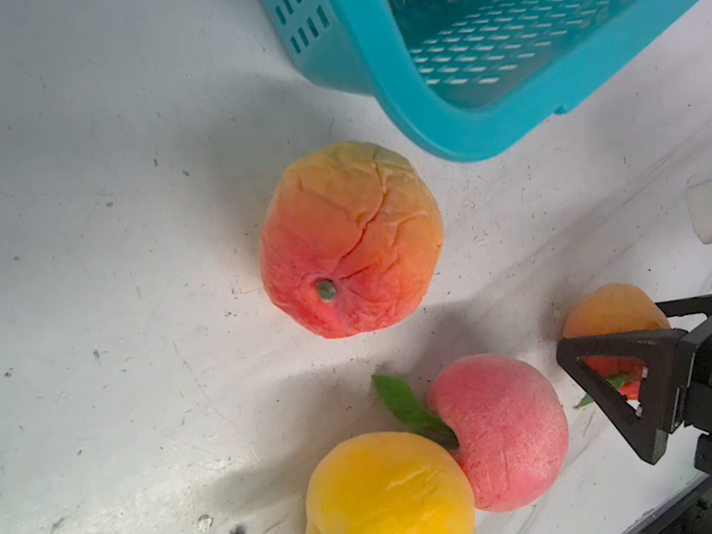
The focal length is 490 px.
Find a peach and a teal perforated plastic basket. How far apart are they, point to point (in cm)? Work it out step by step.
Peach: at (351, 228), depth ≈ 16.1 cm
Teal perforated plastic basket: at (485, 60), depth ≈ 17.6 cm
Offset in the image plane ≈ 7.5 cm
Depth offset = 17.6 − 16.1 = 1.5 cm
Total distance = √(offset in the image plane² + depth offset²) = √(7.5² + 1.5²) = 7.6 cm
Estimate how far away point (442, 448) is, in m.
0.239
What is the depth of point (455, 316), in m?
0.279
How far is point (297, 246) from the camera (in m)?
0.164
